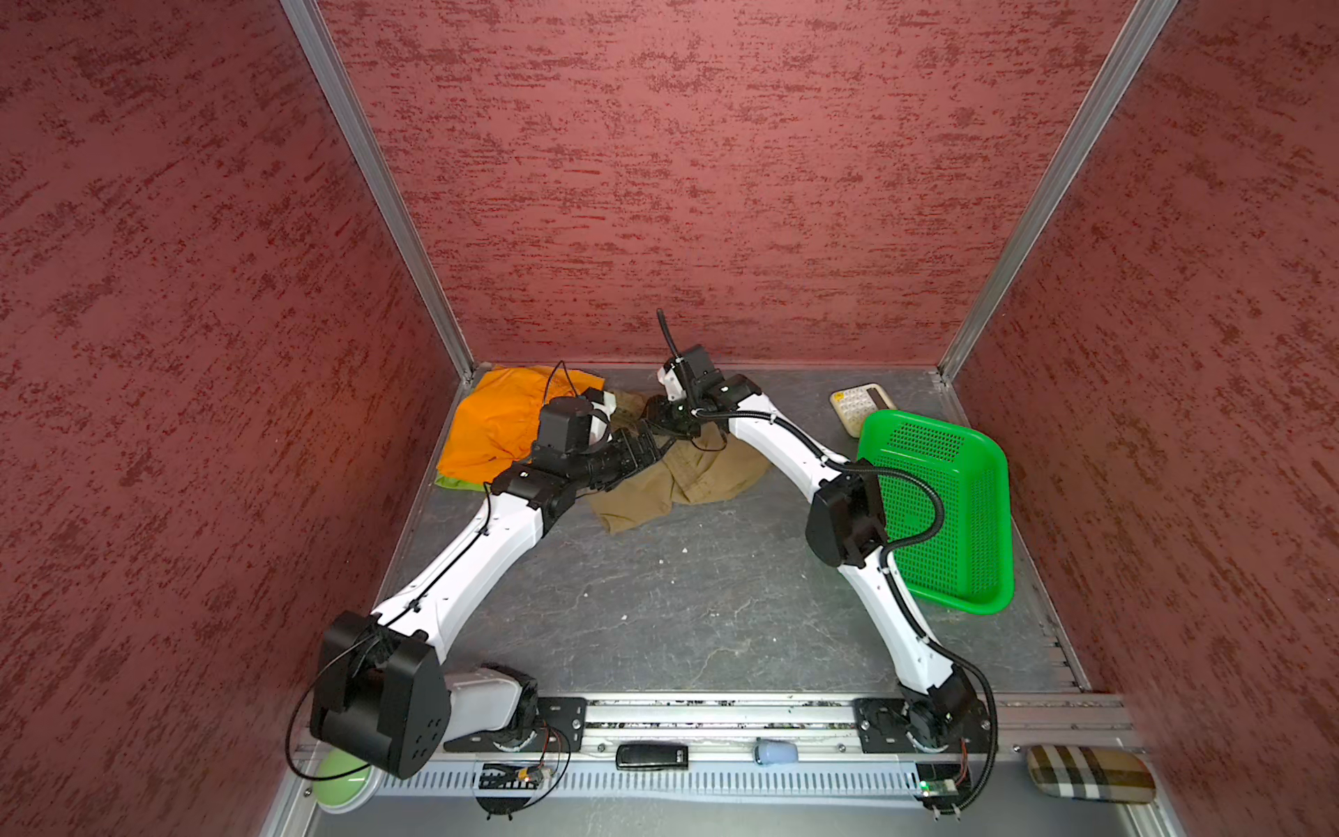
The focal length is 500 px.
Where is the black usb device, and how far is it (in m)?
(630, 755), 0.692 m
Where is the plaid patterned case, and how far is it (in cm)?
(1094, 772), 68.6 cm
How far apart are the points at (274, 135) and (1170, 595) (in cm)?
139.5
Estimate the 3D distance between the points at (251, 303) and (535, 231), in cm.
49.1
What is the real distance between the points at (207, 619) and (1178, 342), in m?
1.298
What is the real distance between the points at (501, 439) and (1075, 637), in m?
1.115
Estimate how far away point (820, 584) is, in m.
0.901
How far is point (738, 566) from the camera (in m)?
0.922
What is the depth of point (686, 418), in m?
0.864
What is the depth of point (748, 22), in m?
0.740
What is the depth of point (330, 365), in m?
0.801
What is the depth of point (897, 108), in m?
0.832
